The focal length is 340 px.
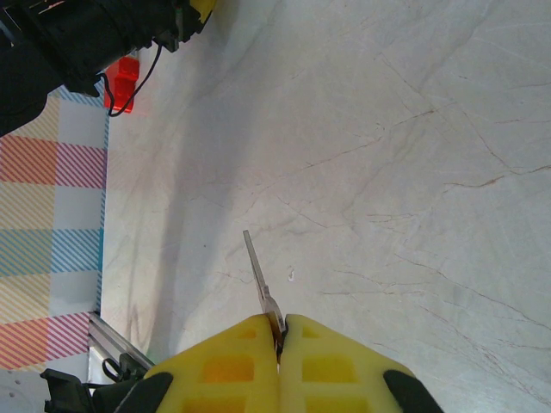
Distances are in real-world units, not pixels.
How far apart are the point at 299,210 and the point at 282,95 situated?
10.3cm

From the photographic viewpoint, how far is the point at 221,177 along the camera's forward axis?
1.187 ft

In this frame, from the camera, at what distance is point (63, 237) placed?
672 mm

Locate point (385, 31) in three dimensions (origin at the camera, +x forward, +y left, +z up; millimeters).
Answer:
(225, -76, 119)

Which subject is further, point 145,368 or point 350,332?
point 145,368

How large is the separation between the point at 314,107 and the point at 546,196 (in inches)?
6.45

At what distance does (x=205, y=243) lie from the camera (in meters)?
0.38

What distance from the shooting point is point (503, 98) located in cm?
17.3

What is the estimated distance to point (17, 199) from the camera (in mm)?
622

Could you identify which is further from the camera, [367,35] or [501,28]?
[367,35]

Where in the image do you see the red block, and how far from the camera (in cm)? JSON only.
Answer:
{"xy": [123, 82], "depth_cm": 54.9}

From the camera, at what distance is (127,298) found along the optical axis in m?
0.55

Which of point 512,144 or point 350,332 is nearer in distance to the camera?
point 512,144

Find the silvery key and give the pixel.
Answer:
[263,285]

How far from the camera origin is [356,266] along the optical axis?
234 mm

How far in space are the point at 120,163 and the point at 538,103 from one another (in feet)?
1.97

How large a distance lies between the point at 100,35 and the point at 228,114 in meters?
0.13

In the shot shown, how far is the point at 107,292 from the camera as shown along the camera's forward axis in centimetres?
63.2

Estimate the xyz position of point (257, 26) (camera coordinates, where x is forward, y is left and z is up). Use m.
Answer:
(0.327, 0.013, 0.177)
